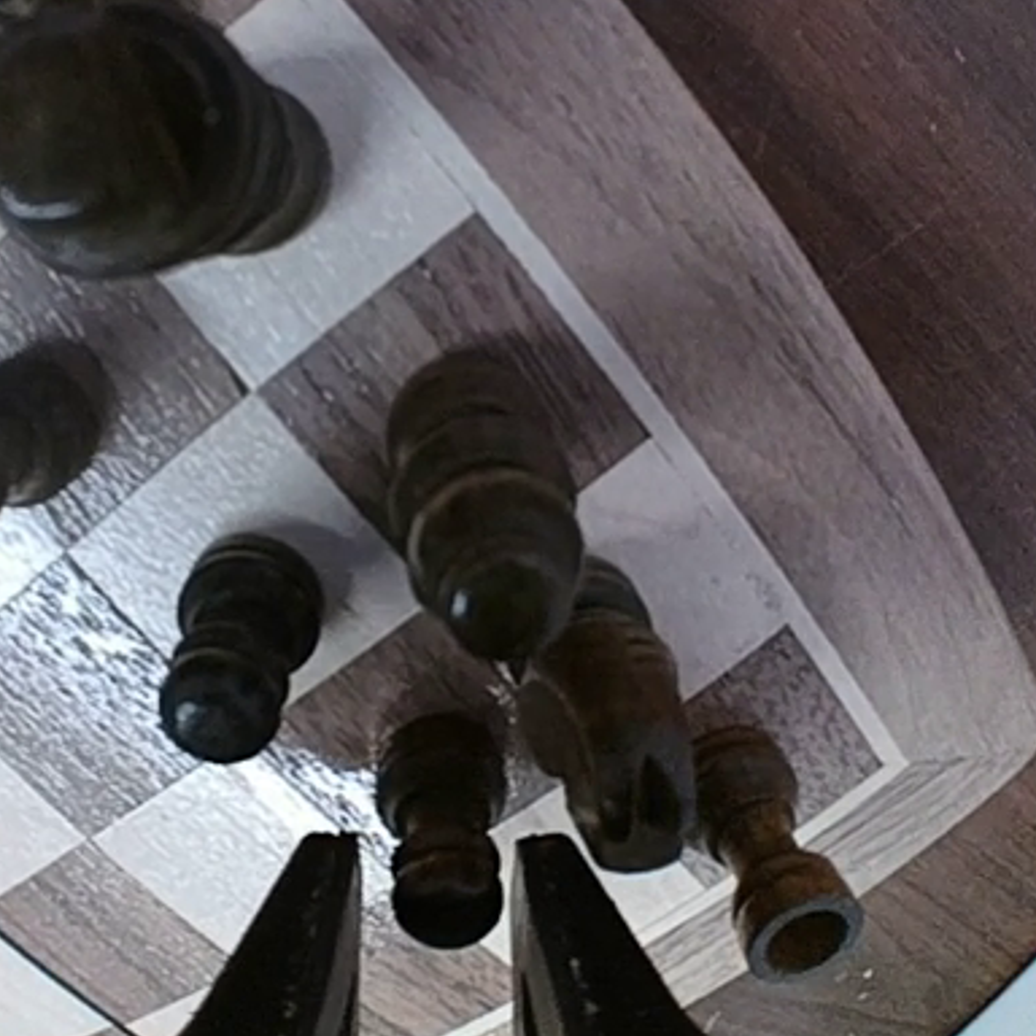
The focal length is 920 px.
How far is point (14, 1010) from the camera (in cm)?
11.6
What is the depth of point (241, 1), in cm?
8.6
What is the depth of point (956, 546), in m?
0.100
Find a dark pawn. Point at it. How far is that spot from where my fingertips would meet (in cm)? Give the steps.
Where the fingertips would meet: at (435, 879), depth ≈ 9.2 cm
Dark pawn: at (254, 597), depth ≈ 8.9 cm
Forward = object depth - fingertip depth = 8.9 - 9.2 = -0.3 cm
Right of the fingertips ≈ -1.8 cm
Down from the fingertips ≈ -3.4 cm
Straight-line distance = sqrt(forward^2 + right^2 + down^2) = sqrt((-0.3)^2 + (-1.8)^2 + (-3.4)^2) = 3.9 cm
